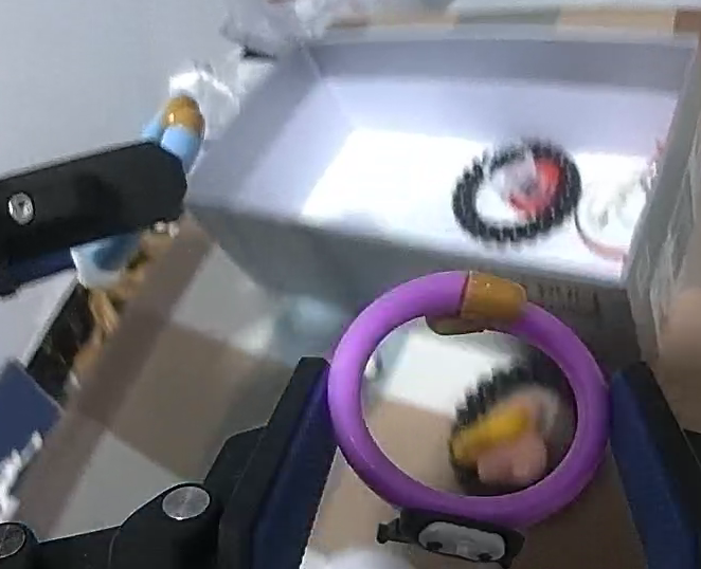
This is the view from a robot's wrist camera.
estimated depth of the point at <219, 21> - 115.5 centimeters
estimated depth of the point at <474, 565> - 18.2 centimeters
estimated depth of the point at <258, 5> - 115.4 centimeters
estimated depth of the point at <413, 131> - 29.5 centimeters
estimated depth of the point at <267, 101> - 27.6 centimeters
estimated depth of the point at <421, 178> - 28.3 centimeters
